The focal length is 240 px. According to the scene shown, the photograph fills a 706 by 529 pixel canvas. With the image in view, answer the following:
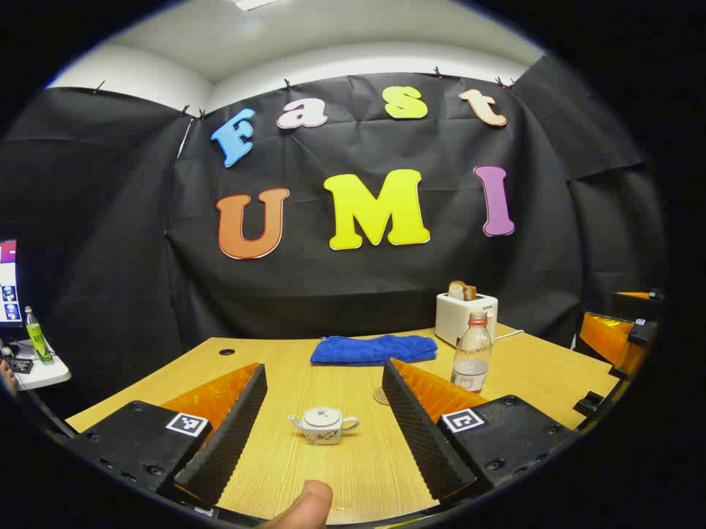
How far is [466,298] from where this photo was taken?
24.47 inches

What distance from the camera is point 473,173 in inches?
29.36

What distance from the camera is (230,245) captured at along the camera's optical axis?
79.2 cm

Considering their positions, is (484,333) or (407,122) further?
(407,122)

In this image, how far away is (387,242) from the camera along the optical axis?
0.77 meters

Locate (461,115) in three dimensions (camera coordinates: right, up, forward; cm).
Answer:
(49.9, 73.0, 74.8)

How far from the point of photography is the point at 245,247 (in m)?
0.79

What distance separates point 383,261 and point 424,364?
0.39 metres

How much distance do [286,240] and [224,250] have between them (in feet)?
0.83

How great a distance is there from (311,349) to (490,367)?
0.52m

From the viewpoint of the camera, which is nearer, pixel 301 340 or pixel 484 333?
pixel 484 333

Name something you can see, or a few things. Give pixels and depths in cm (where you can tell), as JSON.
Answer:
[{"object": "bench", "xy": [268, 469]}, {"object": "teapot", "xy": [323, 425], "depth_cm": 23.8}, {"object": "coaster", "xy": [382, 395]}, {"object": "water bottle", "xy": [472, 352]}, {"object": "blue cloth", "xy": [373, 349], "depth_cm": 60.3}, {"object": "toaster", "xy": [465, 318]}]

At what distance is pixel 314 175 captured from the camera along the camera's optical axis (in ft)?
2.64

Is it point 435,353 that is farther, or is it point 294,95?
point 294,95

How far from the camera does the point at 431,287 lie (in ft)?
2.49

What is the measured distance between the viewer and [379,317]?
0.77 meters

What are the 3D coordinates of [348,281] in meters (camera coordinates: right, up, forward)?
(-0.013, -0.061, 0.767)

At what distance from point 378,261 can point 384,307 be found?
0.17 m
